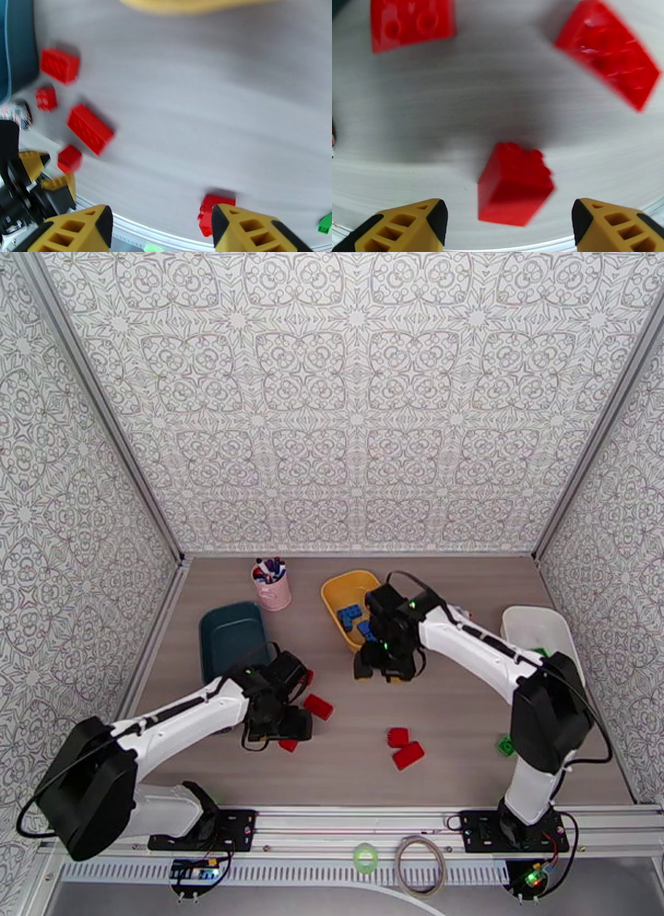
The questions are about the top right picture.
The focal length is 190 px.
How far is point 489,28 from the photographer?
0.271 feet

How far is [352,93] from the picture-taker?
88mm

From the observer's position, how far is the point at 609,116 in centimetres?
11.0

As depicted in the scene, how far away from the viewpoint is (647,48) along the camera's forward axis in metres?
0.090

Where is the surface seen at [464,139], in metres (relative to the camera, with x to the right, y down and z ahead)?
(-0.019, 0.008, 0.108)

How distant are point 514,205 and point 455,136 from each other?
0.051m

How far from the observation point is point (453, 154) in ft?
0.367

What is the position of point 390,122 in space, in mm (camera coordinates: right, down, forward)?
(-64, -2, 99)

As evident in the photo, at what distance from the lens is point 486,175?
0.109 m

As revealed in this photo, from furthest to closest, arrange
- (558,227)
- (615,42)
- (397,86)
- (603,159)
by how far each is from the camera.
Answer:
(558,227) → (603,159) → (397,86) → (615,42)

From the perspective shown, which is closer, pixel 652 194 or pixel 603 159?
pixel 603 159

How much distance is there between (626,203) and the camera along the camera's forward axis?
0.167 metres

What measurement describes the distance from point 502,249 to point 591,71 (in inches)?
7.56

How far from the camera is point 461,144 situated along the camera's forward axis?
10.9 centimetres

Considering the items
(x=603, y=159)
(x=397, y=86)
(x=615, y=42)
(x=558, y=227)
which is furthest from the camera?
(x=558, y=227)

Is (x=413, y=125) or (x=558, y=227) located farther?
(x=558, y=227)

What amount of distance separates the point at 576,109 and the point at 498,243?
15.2 cm

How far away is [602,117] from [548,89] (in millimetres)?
45

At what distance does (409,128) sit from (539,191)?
8.0 centimetres

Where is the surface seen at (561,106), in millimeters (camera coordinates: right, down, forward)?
(36, -12, 104)

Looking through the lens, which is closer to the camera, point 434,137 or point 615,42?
point 615,42

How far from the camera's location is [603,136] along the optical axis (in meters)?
0.117

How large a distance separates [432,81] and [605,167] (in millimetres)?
138
